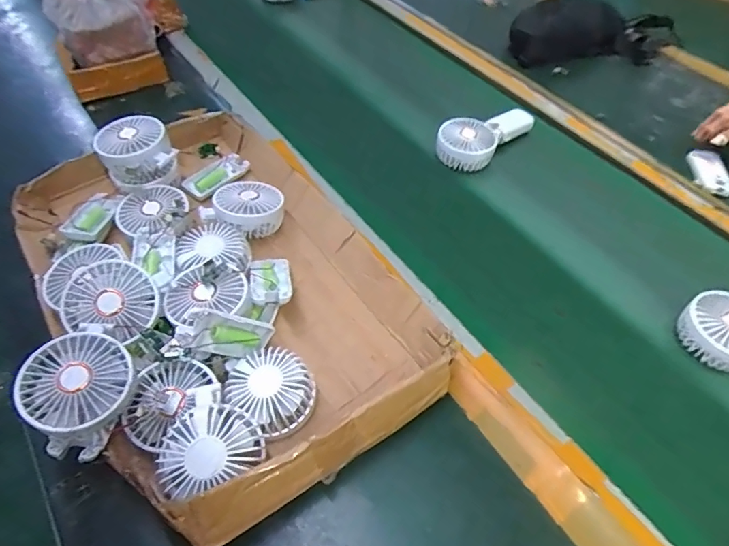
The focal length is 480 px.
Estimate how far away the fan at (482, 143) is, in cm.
75.9
